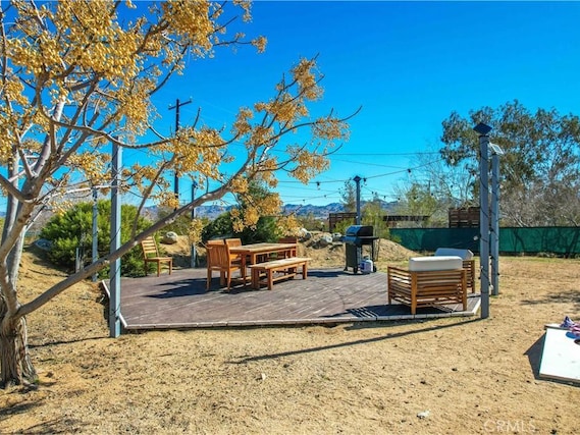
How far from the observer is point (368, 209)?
53.0 feet

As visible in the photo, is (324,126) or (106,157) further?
(106,157)

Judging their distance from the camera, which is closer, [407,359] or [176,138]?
[176,138]

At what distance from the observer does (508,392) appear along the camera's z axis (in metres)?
2.90

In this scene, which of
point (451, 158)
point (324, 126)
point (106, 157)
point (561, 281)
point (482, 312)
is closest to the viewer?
point (324, 126)

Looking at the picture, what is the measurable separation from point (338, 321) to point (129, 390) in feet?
8.70

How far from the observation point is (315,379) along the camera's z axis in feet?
10.6

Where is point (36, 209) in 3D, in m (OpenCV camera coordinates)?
(-2.29, -0.07, 3.62)

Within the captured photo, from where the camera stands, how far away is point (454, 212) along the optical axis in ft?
61.0

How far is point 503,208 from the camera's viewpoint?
2147 cm

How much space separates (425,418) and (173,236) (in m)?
12.7

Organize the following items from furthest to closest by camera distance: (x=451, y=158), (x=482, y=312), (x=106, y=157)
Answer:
1. (x=451, y=158)
2. (x=482, y=312)
3. (x=106, y=157)

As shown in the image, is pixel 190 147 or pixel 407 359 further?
pixel 407 359

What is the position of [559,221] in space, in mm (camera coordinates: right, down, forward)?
(13227, 203, 19392)

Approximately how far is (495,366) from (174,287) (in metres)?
5.92

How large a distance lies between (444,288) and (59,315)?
5457 mm

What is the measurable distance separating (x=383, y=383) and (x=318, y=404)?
2.08ft

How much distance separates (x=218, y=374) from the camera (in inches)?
134

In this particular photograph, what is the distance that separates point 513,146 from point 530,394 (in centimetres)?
2554

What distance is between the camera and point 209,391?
306 cm

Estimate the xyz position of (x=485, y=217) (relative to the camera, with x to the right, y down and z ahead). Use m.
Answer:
(2.67, 0.00, 5.40)

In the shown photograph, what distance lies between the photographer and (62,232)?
10.2 m

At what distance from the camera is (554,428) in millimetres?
2385
